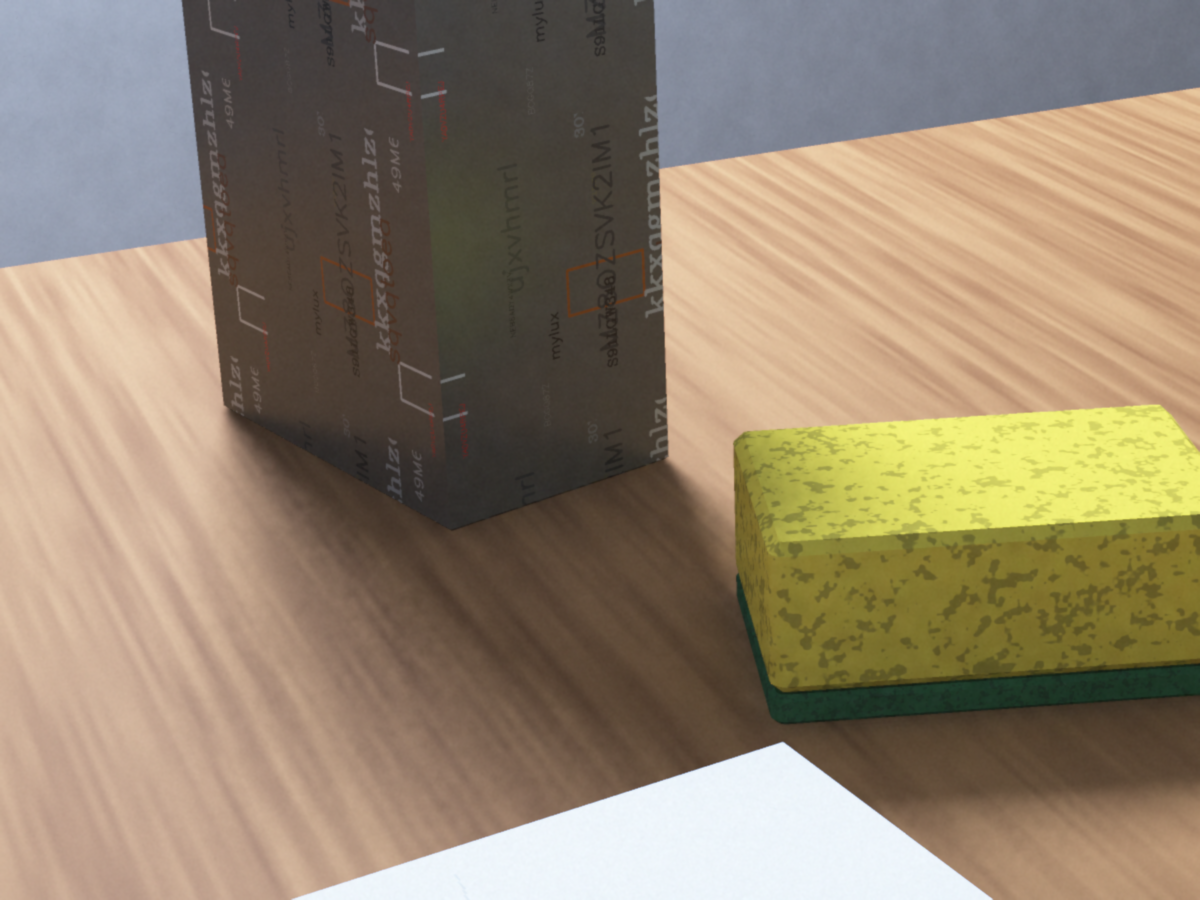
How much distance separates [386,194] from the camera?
525mm

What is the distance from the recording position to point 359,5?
1.685ft

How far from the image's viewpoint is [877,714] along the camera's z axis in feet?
1.499

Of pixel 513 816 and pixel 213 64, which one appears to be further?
pixel 213 64

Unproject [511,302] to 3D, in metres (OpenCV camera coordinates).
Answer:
(-0.018, -0.031, 0.532)

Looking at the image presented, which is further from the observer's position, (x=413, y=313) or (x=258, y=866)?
(x=413, y=313)

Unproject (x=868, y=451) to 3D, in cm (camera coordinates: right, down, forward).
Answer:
(5.0, 0.0, 48.1)

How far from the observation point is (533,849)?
1.161 feet

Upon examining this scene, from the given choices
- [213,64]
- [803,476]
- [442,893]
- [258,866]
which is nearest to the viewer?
[442,893]

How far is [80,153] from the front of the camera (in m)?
3.308

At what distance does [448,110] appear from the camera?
50.9 cm

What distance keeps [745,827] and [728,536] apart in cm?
18.0

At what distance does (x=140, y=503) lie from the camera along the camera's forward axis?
562 millimetres

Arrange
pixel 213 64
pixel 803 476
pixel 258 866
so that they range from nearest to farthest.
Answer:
1. pixel 258 866
2. pixel 803 476
3. pixel 213 64

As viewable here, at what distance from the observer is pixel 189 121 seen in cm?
337.9

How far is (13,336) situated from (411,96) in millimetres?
201

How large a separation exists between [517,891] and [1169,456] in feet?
0.600

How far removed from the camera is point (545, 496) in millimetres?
553

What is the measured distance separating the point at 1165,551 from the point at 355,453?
0.634 ft

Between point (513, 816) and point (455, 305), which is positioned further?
point (455, 305)

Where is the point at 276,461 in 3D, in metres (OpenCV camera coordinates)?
(-0.073, 0.003, 0.581)

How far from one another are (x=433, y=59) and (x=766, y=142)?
3457 millimetres

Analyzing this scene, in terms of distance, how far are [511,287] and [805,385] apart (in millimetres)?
106
